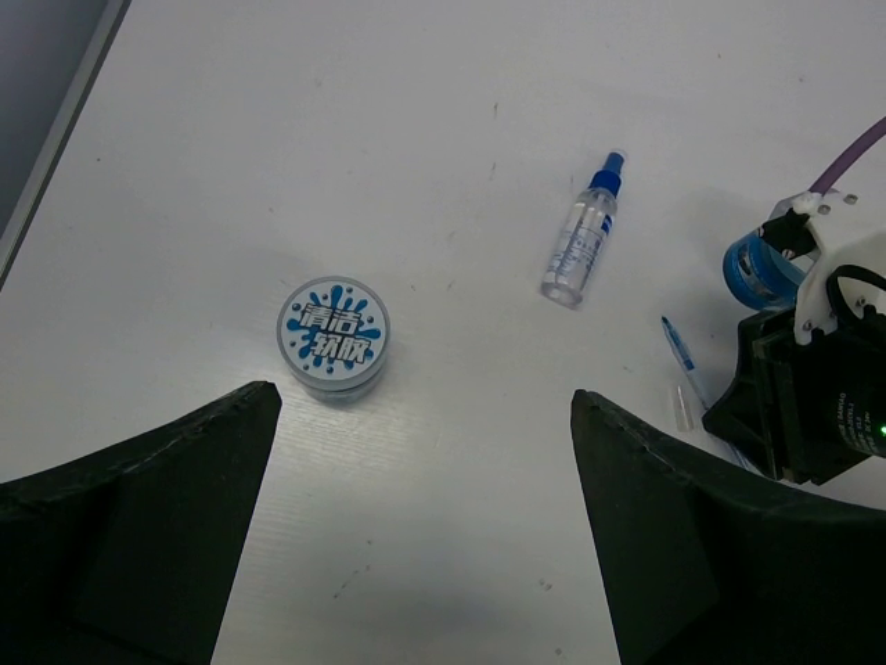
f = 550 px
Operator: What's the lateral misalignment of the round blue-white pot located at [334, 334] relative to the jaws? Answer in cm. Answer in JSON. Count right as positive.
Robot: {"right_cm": -5.6}
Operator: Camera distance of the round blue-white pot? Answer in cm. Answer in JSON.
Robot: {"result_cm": 30.5}
